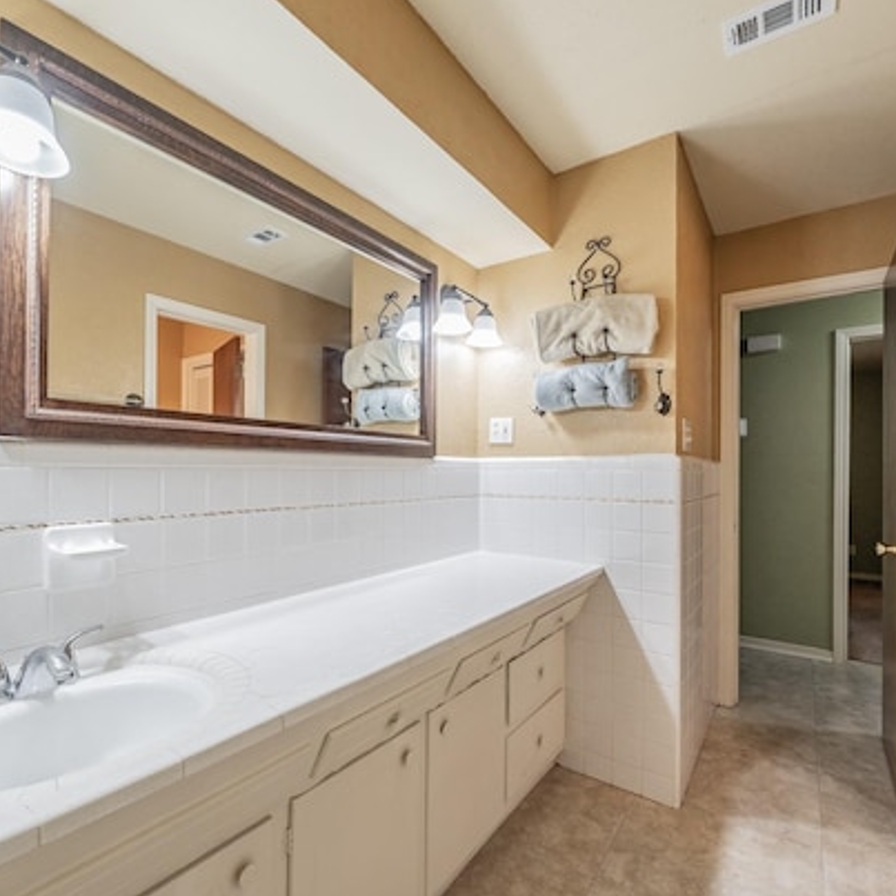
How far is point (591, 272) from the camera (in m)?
2.145
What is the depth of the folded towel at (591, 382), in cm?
205.3
